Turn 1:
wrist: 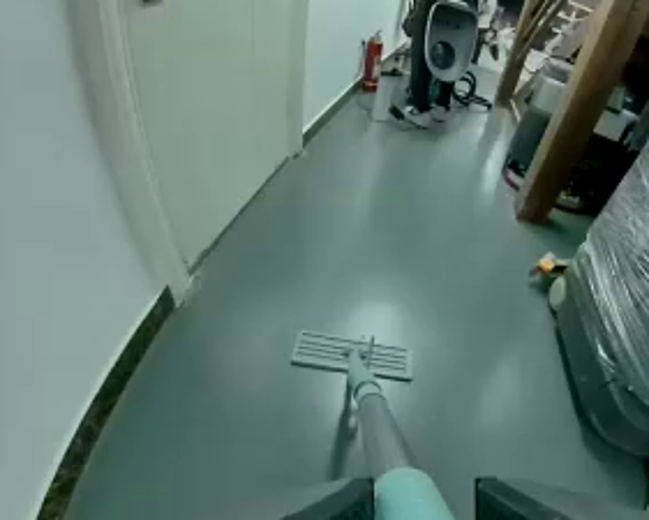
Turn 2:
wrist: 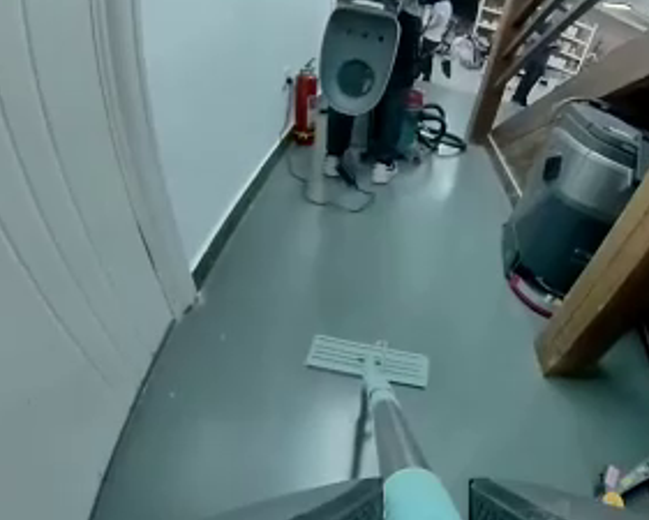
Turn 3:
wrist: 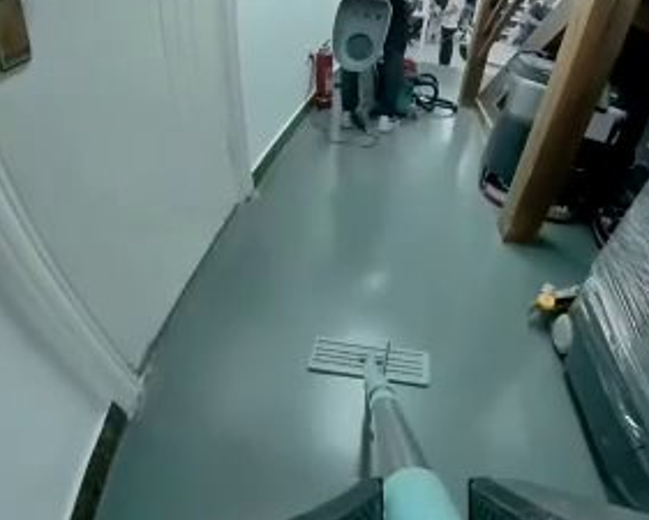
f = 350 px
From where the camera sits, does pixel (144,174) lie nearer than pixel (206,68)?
Yes
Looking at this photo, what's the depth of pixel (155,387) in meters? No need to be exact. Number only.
1.1
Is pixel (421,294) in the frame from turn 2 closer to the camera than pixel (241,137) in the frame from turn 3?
Yes
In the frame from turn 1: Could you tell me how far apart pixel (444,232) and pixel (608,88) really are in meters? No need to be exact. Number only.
1.1
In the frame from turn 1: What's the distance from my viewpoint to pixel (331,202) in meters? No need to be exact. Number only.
1.9
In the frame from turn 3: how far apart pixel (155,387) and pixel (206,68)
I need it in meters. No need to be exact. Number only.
1.2
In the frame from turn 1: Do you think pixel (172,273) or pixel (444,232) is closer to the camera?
pixel (172,273)
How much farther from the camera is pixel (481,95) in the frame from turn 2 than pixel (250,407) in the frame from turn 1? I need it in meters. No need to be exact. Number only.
1.6
